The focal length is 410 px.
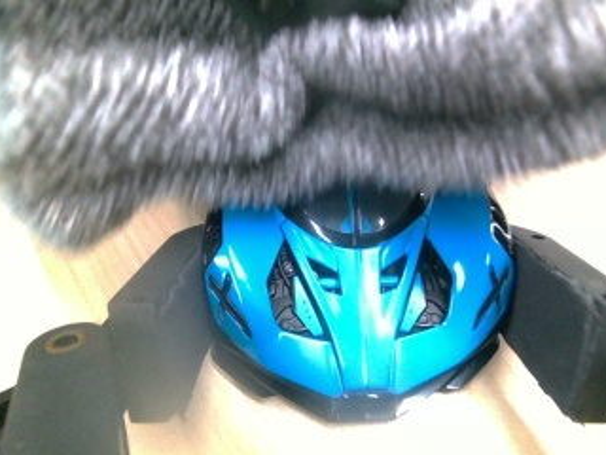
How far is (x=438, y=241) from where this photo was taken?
2.97 inches

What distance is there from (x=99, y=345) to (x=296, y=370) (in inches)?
1.22

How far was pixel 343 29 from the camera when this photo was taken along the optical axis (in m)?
0.064

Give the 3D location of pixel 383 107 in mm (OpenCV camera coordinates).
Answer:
(13, -20, 67)

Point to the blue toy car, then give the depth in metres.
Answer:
(355,292), 0.073 metres

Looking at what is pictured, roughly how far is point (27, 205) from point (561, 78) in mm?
80

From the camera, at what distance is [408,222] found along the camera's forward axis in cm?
7.7

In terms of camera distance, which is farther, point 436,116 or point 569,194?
point 569,194

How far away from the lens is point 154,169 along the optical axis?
0.066 m

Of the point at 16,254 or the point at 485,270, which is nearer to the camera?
the point at 485,270

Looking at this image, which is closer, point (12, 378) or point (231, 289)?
point (231, 289)

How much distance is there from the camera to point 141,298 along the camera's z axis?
66 millimetres

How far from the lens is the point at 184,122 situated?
0.063 m

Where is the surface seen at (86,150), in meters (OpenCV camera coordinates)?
(-0.031, -0.011, 0.061)

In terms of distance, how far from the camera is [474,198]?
0.080 meters

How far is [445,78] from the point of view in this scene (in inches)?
2.36

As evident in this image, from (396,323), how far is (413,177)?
2.6cm
